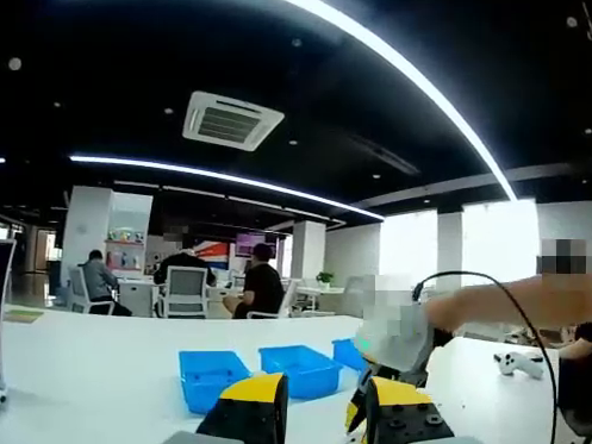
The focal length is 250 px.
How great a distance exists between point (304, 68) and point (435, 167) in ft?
8.702

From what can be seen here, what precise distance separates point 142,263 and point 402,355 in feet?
12.872

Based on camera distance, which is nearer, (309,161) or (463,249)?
(309,161)

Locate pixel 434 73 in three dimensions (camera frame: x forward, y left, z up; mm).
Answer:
(1767, -1188, 1447)

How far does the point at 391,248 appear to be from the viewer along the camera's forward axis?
528.3cm

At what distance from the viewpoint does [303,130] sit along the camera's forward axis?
2.996 meters

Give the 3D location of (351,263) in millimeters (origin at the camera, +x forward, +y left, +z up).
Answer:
(5711, -1306, -963)

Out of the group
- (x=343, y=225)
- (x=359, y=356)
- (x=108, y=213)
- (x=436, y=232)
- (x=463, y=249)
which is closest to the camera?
(x=359, y=356)

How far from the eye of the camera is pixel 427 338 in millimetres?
221

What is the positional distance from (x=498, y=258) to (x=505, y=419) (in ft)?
15.578

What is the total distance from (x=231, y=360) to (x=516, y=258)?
493.7 cm

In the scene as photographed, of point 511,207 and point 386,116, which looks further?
point 511,207

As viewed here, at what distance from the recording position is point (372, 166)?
3.755 metres

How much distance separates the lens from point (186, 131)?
2516 mm

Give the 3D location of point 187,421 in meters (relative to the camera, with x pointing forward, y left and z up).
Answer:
(0.258, 0.173, -0.281)

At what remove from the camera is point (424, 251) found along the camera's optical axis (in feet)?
15.370

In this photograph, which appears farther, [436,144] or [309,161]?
[309,161]

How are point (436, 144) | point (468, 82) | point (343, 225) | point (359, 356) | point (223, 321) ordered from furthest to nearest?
point (343, 225) → point (436, 144) → point (468, 82) → point (223, 321) → point (359, 356)

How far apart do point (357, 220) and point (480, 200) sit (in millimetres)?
2862

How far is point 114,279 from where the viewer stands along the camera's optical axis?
228.7cm

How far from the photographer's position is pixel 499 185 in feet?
11.172

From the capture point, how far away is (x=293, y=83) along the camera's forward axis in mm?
2199

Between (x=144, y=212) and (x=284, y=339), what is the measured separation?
3.699 metres
